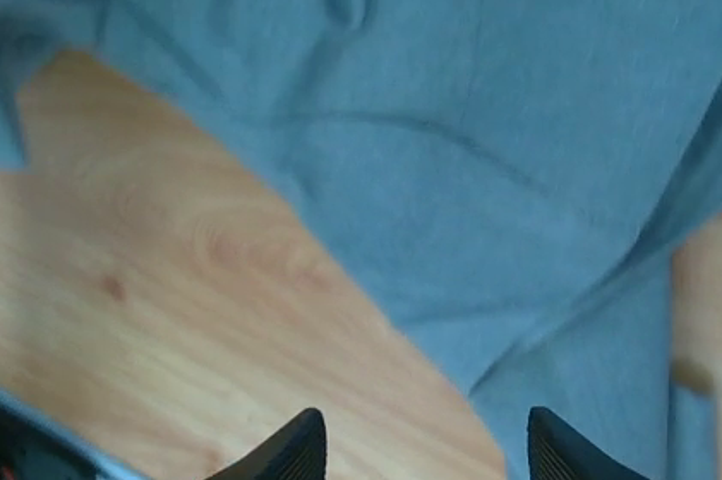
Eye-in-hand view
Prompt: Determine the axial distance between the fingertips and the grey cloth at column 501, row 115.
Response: In the gripper's forward direction, the gap from the tips to the grey cloth at column 501, row 115 measures 12.9 centimetres.

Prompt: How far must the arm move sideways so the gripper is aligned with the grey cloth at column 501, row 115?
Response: I need to move sideways to line up with the grey cloth at column 501, row 115, and the move is 2.6 centimetres to the right.

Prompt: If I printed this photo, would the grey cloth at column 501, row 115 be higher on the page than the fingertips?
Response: Yes.

